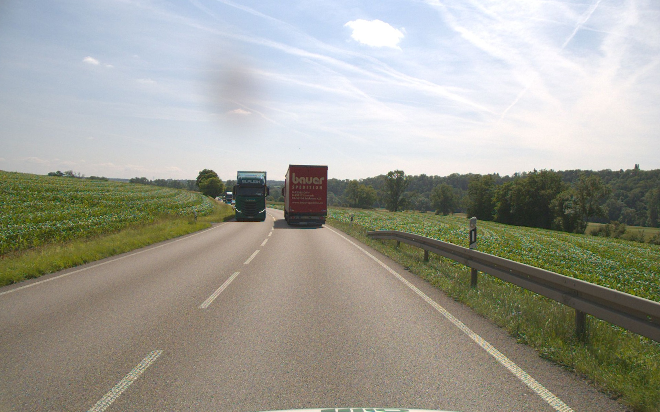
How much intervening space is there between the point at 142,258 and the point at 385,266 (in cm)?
680

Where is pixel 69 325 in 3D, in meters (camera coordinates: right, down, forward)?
(-3.33, 1.47, 6.96)

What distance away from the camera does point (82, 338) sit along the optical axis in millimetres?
6274

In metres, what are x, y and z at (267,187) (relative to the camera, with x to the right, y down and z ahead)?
(-6.15, -1.30, 50.19)

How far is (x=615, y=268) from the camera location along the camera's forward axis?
26.8 m

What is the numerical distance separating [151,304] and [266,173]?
42.1 meters

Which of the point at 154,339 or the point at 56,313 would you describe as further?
the point at 56,313

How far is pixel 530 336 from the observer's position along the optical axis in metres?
6.35

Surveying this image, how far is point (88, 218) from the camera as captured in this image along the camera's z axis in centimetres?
2856

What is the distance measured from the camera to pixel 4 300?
872 cm

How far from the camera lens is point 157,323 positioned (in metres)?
7.07

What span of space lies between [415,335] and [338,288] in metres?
3.68

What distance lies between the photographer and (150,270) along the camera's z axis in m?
12.6

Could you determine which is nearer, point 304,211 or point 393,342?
point 393,342

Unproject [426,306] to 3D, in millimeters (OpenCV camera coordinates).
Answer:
(1388, 1506, 8435)

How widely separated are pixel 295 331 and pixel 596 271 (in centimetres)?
2162

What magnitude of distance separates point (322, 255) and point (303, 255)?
57cm

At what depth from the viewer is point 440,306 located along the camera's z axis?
845 cm

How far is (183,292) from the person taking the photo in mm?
9611

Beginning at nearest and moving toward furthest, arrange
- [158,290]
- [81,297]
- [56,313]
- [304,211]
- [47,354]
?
1. [47,354]
2. [56,313]
3. [81,297]
4. [158,290]
5. [304,211]

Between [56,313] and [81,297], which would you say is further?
[81,297]

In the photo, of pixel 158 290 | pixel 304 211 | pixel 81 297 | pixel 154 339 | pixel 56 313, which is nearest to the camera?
pixel 154 339

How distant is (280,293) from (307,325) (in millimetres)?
2594
